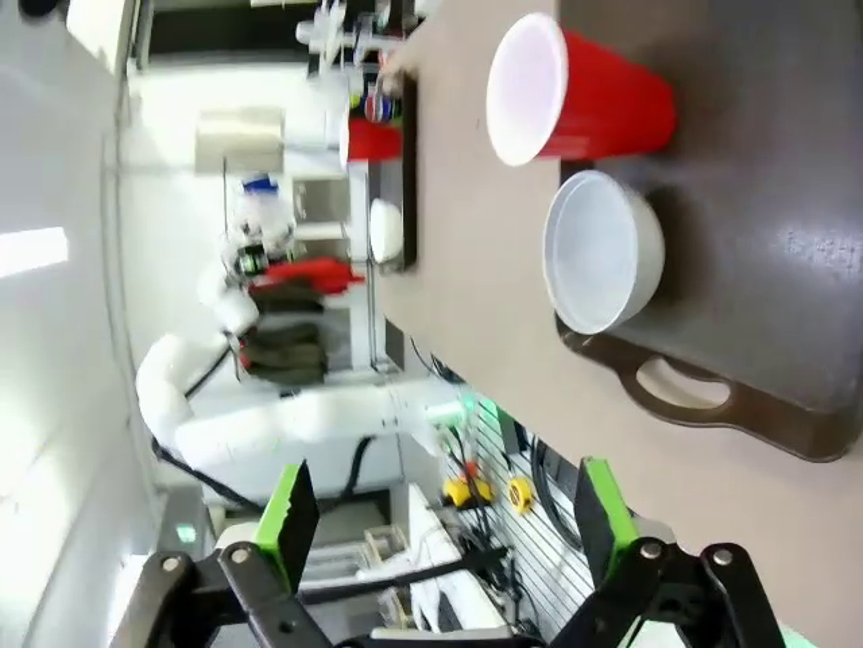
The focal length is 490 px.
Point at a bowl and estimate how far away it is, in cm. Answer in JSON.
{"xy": [603, 246], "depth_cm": 36.6}
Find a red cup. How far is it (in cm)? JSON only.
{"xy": [564, 97], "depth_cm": 24.0}
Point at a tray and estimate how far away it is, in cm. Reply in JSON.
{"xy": [753, 192], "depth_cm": 24.0}
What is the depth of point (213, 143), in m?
3.429
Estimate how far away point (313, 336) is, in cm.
434.8
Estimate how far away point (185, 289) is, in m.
3.669
